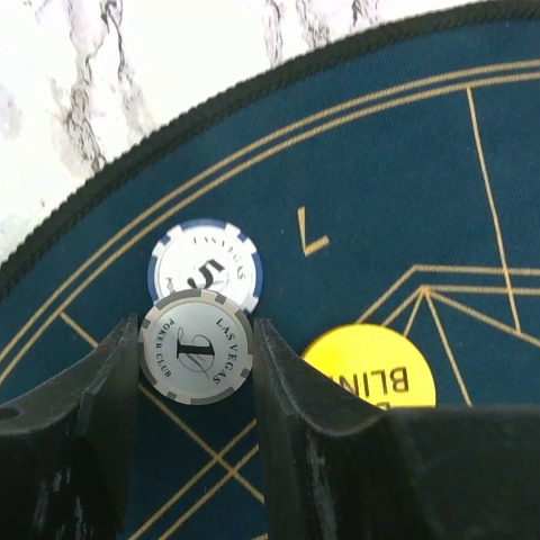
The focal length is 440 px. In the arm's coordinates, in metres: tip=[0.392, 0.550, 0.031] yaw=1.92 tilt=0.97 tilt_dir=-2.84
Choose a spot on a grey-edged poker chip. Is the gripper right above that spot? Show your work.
Grey-edged poker chip: at (196, 347)
Spot straight below the gripper: (201, 330)
Offset right in the picture ≈ -0.002 m
Offset up in the picture ≈ -0.006 m
Picture right, in the arm's axes = (cos(yaw), sin(yaw)) = (cos(1.92), sin(1.92)) = (-0.342, 0.940)
Picture up, in the arm's axes = (-sin(yaw), cos(yaw)) = (-0.940, -0.342)
Move = offset right × picture right + offset up × picture up = -0.002 × (-0.342, 0.940) + (-0.006) × (-0.940, -0.342) = (0.006, 0.000) m
New position = tip + move = (0.392, 0.550) + (0.006, 0.000) = (0.398, 0.550) m
Distance to move = √(0.006² + 0.000²) = 0.006 m
Lined up (within 0.02 m)? 0.006 < 0.02, so yes
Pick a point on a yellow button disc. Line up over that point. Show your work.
Yellow button disc: at (372, 362)
Spot straight below the gripper: (201, 330)
Offset right in the picture ≈ 0.059 m
Offset up in the picture ≈ -0.012 m
Picture right, in the arm's axes = (cos(yaw), sin(yaw)) = (cos(1.92), sin(1.92)) = (-0.342, 0.940)
Picture up, in the arm's axes = (-sin(yaw), cos(yaw)) = (-0.940, -0.342)
Move = offset right × picture right + offset up × picture up = 0.059 × (-0.342, 0.940) + (-0.012) × (-0.940, -0.342) = (-0.009, 0.060) m
New position = tip + move = (0.392, 0.550) + (-0.009, 0.060) = (0.383, 0.610) m
Distance to move = √((-0.009)² + 0.060²) = 0.061 m
Lined up before moving (within 0.02 m)? 0.061 ≥ 0.02, so no
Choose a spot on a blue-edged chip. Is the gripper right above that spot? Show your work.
Blue-edged chip: at (206, 261)
Spot straight below the gripper: (201, 330)
Offset right in the picture ≈ 0.002 m
Offset up in the picture ≈ 0.024 m
Picture right, in the arm's axes = (cos(yaw), sin(yaw)) = (cos(1.92), sin(1.92)) = (-0.342, 0.940)
Picture up, in the arm's axes = (-sin(yaw), cos(yaw)) = (-0.940, -0.342)
Move = offset right × picture right + offset up × picture up = 0.002 × (-0.342, 0.940) + 0.024 × (-0.940, -0.342) = (-0.023, -0.006) m
New position = tip + move = (0.392, 0.550) + (-0.023, -0.006) = (0.369, 0.544) m
Distance to move = √((-0.023)² + (-0.006)²) = 0.024 m
Lined up (within 0.02 m)? 0.024 ≥ 0.02, so no
